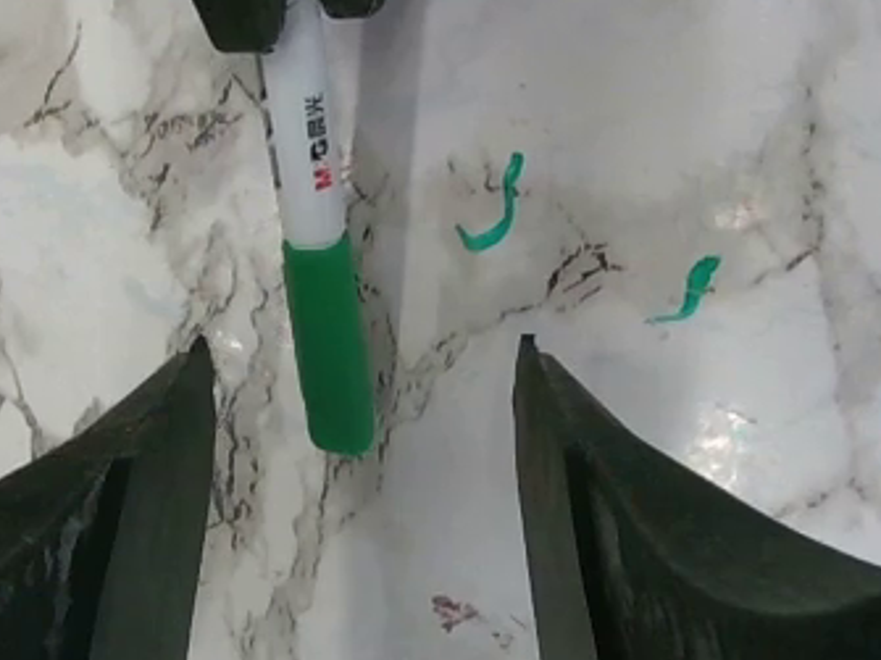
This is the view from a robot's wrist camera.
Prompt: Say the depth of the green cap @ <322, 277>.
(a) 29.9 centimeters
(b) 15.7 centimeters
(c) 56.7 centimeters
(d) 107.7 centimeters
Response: b

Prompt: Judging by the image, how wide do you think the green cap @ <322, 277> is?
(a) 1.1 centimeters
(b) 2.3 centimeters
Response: a

